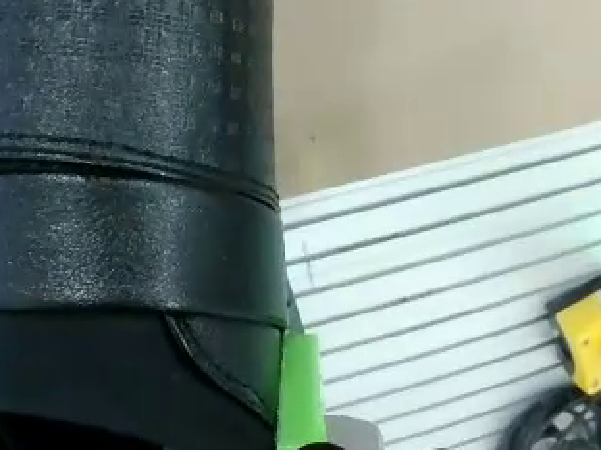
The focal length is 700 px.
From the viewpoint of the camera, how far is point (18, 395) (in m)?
0.093

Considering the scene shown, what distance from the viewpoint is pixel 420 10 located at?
33.9 centimetres

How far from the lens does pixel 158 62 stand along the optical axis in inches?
4.00

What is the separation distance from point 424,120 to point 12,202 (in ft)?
0.968

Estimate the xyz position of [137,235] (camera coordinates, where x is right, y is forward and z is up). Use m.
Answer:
(-0.023, 0.099, -0.002)

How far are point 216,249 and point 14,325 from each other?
1.29 inches

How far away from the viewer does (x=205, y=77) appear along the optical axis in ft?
0.348

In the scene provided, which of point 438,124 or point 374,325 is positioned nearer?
point 438,124

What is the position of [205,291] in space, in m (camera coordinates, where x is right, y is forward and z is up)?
(-0.014, 0.104, -0.010)

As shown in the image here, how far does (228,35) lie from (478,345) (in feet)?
1.777

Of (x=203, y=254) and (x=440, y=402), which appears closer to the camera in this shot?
(x=203, y=254)

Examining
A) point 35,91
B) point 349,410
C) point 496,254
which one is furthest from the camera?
point 349,410

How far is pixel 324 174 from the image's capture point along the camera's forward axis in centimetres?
36.5

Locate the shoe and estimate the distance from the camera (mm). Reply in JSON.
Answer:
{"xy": [91, 60], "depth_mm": 97}

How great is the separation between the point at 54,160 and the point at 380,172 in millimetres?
286

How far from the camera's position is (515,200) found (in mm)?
551

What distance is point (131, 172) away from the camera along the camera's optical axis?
9.9cm

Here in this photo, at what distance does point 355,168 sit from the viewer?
0.367m
